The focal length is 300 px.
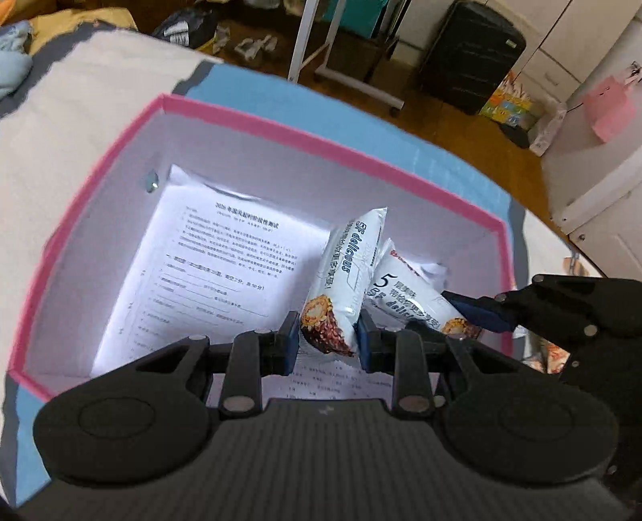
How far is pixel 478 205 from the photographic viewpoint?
366mm

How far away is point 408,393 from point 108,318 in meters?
0.237

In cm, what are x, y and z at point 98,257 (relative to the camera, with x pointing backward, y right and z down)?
(-16.4, -15.6, 0.7)

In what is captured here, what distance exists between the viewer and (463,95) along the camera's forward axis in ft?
3.912

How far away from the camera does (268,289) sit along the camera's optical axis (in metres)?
0.247

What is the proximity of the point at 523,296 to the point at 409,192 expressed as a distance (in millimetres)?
110

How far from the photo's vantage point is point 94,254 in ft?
0.516

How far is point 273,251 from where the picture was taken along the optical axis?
26.0cm

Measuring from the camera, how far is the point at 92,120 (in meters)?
0.282

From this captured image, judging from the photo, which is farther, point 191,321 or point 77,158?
point 77,158

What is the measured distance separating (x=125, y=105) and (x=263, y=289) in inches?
12.61

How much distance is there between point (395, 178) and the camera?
20.3 cm

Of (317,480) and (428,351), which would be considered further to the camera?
(428,351)

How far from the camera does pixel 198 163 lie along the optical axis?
0.750 ft

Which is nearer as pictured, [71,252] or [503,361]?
[503,361]

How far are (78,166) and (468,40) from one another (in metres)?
1.375

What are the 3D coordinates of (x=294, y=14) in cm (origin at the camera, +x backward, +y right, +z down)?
(-101.2, -13.2, -102.3)
